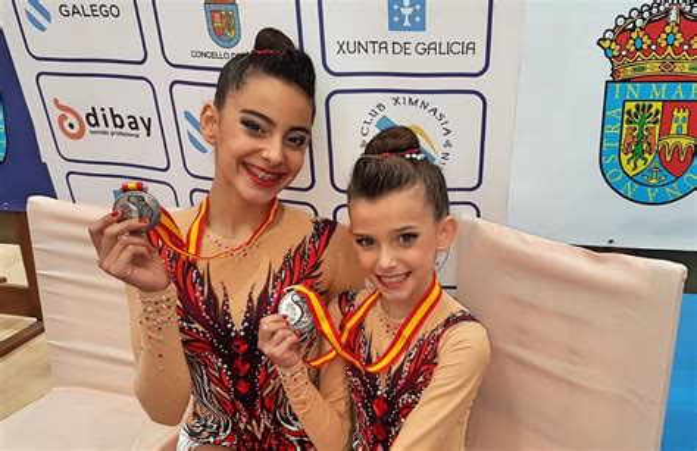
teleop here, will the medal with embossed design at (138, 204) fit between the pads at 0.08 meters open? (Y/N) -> Y
